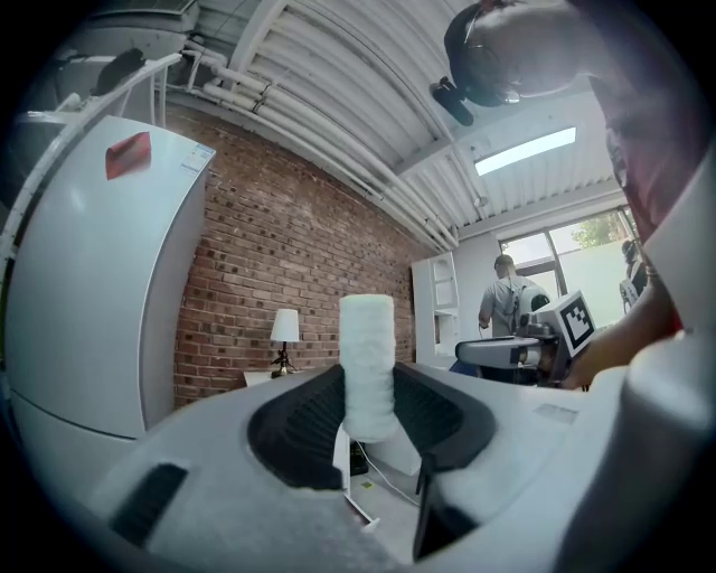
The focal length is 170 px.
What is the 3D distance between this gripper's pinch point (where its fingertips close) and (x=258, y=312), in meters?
1.04

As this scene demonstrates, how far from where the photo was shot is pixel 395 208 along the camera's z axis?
6.707 feet

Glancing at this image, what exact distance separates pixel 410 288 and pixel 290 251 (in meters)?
1.58

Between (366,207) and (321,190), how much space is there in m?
0.61

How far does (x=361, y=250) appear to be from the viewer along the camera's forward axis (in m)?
1.67

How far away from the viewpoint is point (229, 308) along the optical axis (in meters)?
0.81

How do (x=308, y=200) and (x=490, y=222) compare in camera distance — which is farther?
(x=490, y=222)

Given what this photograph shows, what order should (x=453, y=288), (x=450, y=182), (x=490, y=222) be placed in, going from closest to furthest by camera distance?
1. (x=453, y=288)
2. (x=450, y=182)
3. (x=490, y=222)

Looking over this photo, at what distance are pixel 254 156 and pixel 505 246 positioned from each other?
3893 mm

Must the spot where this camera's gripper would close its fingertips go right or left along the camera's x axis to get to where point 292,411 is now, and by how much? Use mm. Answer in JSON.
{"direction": "left", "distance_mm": 39}

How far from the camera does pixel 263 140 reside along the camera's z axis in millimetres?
1077

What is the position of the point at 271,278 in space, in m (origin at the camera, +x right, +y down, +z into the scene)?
(-0.594, -0.045, 1.017)

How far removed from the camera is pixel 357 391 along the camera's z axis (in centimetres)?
10.1

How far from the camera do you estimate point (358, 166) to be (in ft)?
4.72

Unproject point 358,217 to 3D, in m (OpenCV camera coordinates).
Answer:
(-0.046, -0.724, 1.736)

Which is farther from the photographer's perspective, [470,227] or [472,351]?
[470,227]

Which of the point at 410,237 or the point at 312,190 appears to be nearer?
the point at 312,190

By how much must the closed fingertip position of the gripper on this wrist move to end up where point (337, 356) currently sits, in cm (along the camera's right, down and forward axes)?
(-20.6, 50.1, 113.3)

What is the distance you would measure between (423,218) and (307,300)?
6.726 feet

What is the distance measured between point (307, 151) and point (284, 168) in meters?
0.32

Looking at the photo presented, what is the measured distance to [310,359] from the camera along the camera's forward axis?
1090 millimetres

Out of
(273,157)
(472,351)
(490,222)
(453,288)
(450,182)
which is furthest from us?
(490,222)

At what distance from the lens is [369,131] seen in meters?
1.40

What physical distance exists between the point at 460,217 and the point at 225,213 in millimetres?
3304

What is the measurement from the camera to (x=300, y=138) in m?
1.14

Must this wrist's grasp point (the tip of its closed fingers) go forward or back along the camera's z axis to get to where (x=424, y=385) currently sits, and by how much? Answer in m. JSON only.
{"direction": "back", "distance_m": 0.026}

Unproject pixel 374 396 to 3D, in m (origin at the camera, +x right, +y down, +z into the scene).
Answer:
(0.008, 0.075, 0.101)
